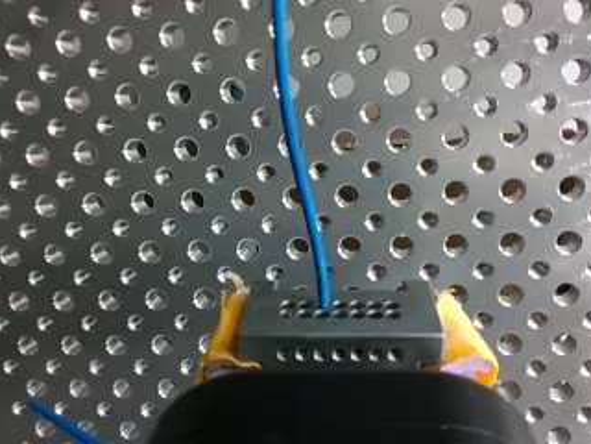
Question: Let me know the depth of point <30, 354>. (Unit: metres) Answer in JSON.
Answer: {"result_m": 0.244}

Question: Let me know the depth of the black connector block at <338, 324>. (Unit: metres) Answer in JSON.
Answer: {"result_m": 0.118}

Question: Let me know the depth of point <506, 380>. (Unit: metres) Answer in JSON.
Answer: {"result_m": 0.213}

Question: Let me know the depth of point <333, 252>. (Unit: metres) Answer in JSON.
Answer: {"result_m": 0.213}

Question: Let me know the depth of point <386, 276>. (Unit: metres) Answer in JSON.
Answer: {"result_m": 0.212}

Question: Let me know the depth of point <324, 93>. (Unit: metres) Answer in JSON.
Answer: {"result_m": 0.201}

